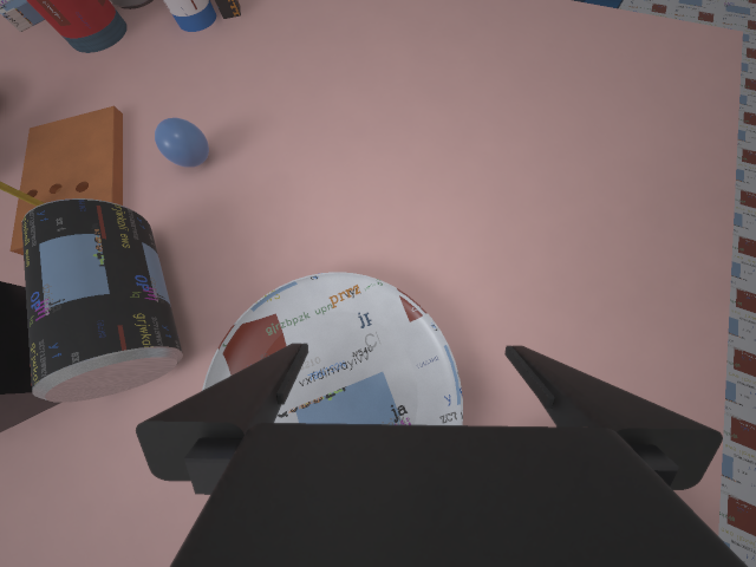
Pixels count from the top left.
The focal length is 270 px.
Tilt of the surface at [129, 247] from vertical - 21°
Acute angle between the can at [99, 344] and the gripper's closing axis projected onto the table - 62°
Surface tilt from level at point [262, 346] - 13°
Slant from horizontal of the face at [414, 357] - 13°
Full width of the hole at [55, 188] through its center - 0.5 inches
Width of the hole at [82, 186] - 0.5 inches
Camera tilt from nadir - 19°
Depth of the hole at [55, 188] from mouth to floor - 0.2 inches
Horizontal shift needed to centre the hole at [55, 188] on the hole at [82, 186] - 1.0 inches
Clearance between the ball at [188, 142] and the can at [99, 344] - 2.4 inches
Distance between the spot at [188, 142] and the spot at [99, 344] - 7.0 inches
